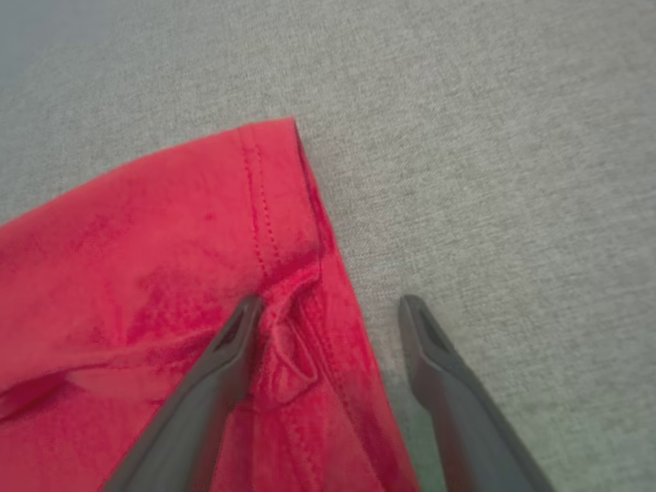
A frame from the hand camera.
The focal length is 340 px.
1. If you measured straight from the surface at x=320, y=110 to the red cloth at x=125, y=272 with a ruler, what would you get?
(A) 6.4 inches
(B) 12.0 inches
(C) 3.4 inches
C
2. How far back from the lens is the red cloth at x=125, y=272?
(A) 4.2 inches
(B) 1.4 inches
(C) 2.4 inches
A
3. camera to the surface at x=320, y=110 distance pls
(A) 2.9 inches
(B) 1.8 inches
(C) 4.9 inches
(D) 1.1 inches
C
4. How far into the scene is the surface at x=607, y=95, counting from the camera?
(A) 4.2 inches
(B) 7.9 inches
A
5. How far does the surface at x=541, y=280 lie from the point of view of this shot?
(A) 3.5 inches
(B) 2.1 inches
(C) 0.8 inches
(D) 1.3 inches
A
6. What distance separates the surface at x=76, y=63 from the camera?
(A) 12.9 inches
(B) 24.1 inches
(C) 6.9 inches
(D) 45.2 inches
C
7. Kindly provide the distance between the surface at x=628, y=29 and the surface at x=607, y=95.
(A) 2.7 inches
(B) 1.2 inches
B
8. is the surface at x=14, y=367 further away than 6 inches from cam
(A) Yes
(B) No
B
